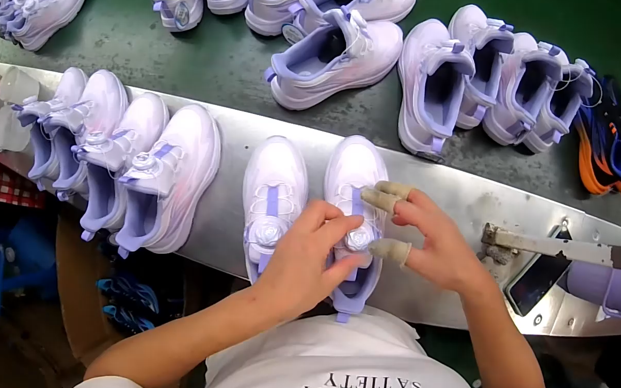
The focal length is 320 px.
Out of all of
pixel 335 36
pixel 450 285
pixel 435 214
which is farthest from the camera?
pixel 335 36

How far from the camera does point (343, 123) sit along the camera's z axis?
18.56 inches

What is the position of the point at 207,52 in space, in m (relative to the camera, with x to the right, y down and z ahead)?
(-0.174, -0.240, 0.486)

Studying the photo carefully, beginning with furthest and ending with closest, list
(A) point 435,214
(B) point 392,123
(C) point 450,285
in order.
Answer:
(B) point 392,123, (A) point 435,214, (C) point 450,285

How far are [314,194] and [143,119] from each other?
27.1cm

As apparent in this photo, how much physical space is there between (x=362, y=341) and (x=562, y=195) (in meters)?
0.459

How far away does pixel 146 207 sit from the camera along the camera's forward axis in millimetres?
419

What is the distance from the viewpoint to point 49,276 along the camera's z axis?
911 mm

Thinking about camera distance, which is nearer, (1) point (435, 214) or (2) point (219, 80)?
(1) point (435, 214)

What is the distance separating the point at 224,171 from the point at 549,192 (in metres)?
0.553

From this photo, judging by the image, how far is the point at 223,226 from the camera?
44.4 cm

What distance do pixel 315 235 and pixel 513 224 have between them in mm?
360

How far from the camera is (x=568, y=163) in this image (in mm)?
463

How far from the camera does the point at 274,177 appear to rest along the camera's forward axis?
0.388 metres

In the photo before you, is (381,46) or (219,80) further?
(219,80)

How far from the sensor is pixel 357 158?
398 mm

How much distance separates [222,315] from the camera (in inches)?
10.29

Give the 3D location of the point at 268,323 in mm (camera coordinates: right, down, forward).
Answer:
(-35, 115, 263)

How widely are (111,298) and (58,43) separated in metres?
0.730

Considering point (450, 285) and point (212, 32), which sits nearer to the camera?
point (450, 285)

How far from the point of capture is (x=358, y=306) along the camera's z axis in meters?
0.339

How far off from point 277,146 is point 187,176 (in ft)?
0.416

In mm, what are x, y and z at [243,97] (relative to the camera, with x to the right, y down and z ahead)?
(-104, -149, 472)
